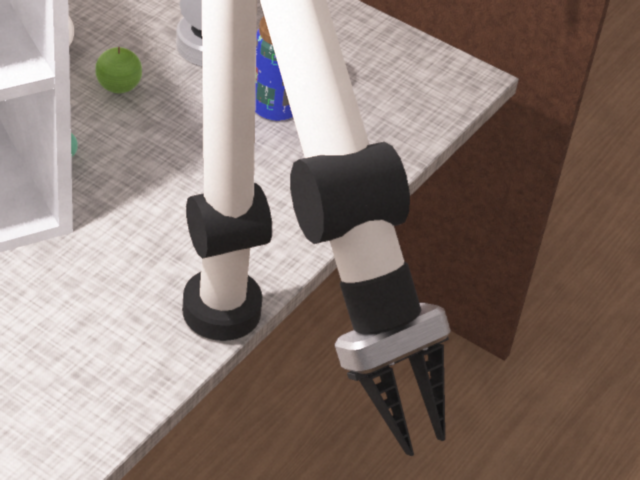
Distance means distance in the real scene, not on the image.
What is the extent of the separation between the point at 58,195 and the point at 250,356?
112.0 cm

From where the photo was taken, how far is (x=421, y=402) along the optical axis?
287.9cm

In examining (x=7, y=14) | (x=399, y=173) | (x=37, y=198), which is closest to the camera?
(x=399, y=173)

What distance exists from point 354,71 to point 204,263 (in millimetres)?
543

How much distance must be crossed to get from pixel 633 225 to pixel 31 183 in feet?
5.604

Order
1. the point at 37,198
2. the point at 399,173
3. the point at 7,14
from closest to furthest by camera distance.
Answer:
1. the point at 399,173
2. the point at 7,14
3. the point at 37,198

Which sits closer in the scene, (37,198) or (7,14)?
(7,14)

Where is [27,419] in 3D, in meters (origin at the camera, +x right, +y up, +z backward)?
(-0.324, -0.199, -1.692)

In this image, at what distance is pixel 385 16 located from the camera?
229.2cm

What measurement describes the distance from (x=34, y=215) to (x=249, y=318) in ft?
1.035

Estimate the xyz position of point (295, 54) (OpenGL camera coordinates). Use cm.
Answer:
(-2.1, 15.7, -129.7)

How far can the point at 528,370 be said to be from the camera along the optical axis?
2.963 meters

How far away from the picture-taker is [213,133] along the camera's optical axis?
162.8 cm

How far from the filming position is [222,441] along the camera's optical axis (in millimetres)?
2768

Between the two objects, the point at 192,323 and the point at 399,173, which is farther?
the point at 192,323

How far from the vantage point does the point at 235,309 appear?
179.2 centimetres

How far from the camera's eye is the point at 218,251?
5.581ft

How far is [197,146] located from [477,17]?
0.700m

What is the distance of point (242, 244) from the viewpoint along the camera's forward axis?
170.8 cm

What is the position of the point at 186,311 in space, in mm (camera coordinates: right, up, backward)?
(-157, -84, -1798)

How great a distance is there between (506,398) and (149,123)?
1123 millimetres

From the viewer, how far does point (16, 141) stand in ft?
6.446

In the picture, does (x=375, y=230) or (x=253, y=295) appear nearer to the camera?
(x=375, y=230)
